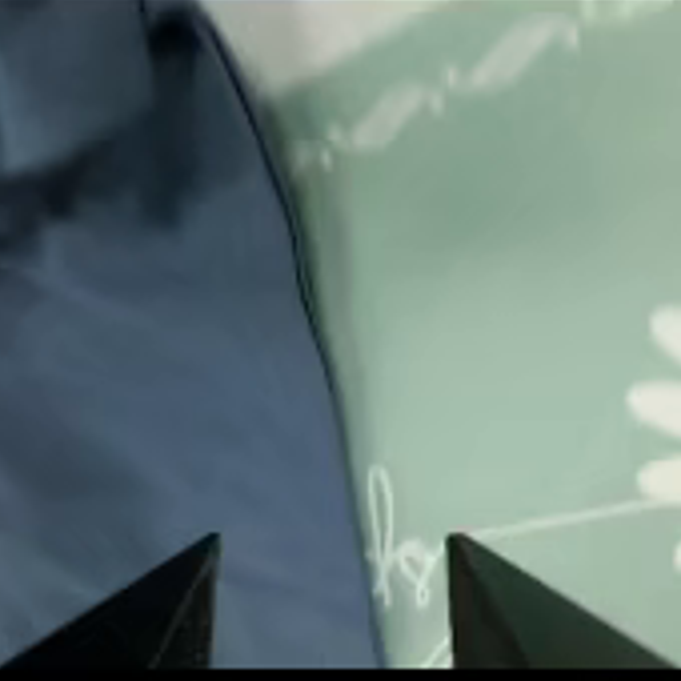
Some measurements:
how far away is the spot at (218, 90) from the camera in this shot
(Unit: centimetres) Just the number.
26.6
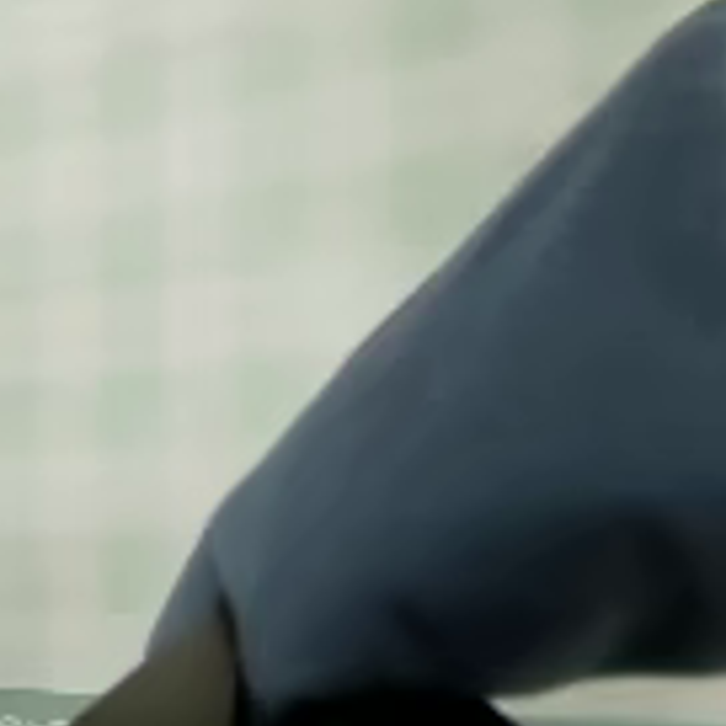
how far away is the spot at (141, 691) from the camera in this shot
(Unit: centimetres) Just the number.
14.7
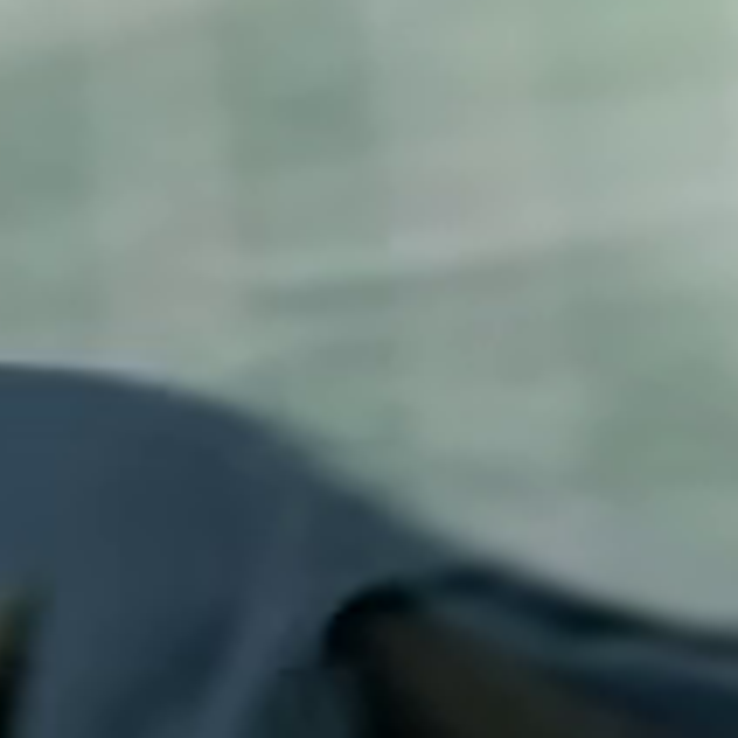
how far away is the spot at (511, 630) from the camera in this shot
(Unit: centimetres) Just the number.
35.8
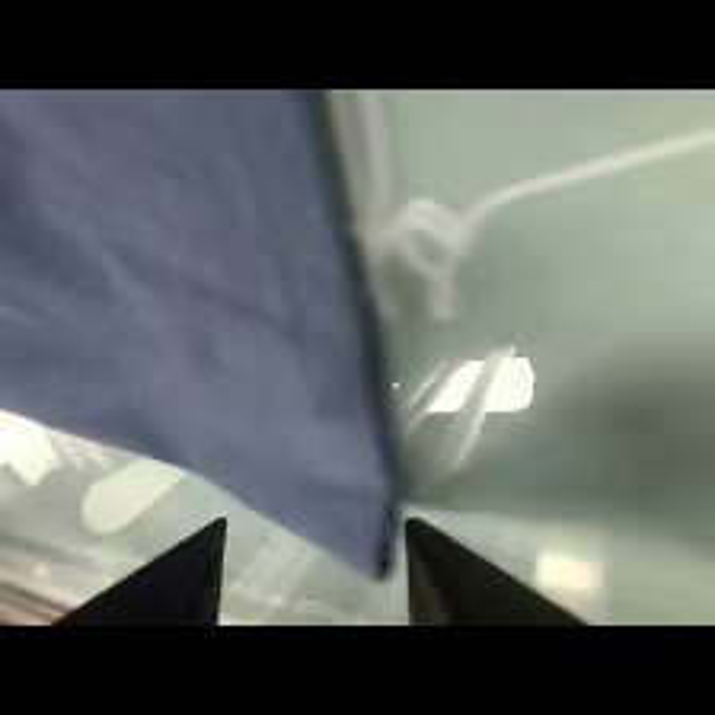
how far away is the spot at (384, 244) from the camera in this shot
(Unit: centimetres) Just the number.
13.6
